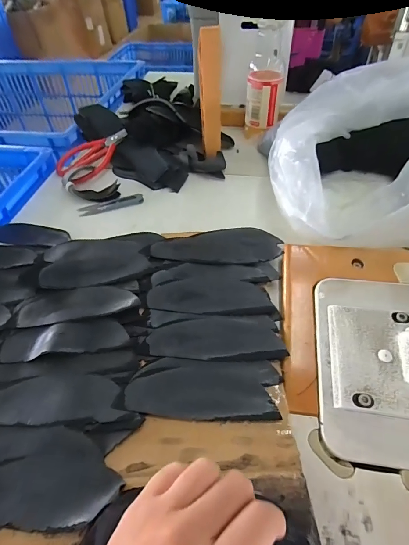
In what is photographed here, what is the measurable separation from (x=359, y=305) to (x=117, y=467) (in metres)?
0.27

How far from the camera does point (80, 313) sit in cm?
36.1

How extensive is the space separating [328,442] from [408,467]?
63 mm

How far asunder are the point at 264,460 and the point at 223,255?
22.9 centimetres

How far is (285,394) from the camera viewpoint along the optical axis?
0.978 ft

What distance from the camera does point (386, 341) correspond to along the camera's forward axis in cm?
30.7

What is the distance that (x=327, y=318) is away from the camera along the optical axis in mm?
332

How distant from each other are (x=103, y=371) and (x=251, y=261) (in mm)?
208

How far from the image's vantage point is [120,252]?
422 mm

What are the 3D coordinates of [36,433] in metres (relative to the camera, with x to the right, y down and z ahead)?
(-0.148, 0.142, 0.284)

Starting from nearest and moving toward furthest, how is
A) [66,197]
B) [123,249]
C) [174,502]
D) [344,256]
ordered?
[174,502]
[344,256]
[123,249]
[66,197]

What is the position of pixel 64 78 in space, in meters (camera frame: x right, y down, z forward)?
(-0.436, -0.605, 1.005)

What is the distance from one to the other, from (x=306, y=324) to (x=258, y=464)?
140 mm

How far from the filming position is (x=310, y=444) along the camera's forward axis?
0.28 metres

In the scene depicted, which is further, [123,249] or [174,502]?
[123,249]

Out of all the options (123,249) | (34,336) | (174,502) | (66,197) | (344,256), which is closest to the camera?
(174,502)

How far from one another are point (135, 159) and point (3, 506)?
492 mm

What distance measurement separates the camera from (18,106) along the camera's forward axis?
1.13 m

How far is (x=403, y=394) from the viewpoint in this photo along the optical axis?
0.921 ft

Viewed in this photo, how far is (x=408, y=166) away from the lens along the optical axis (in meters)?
0.38

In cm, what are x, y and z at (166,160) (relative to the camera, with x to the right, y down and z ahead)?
(-6.5, -18.8, 54.2)

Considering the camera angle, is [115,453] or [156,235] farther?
[156,235]

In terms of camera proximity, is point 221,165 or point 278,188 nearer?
point 278,188
